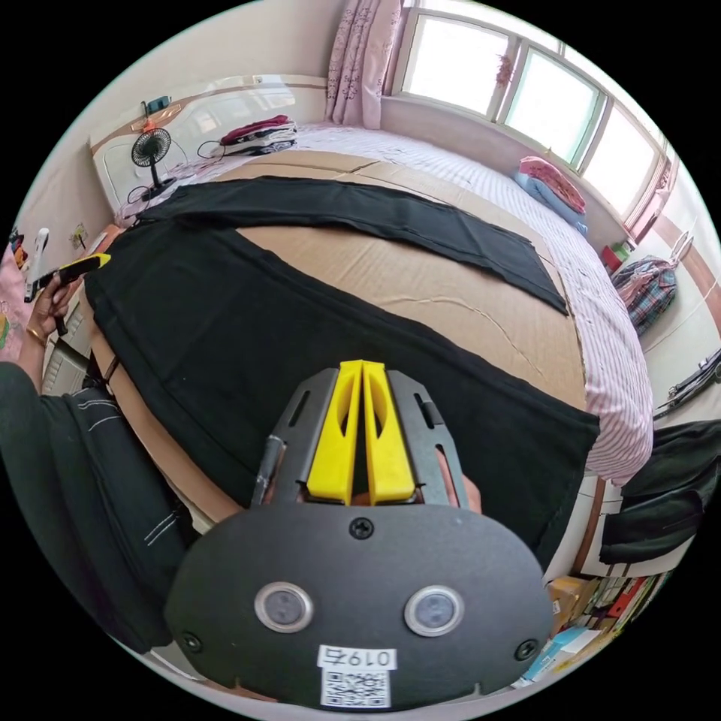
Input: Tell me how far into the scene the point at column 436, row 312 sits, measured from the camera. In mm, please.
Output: 312 millimetres
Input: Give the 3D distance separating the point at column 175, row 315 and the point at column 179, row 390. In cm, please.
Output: 13.9 centimetres
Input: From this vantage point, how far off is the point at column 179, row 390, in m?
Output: 0.215 metres
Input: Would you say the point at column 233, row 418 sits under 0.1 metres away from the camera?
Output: no
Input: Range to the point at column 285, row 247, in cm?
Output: 34.1 centimetres
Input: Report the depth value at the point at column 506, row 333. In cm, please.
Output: 31.6 centimetres
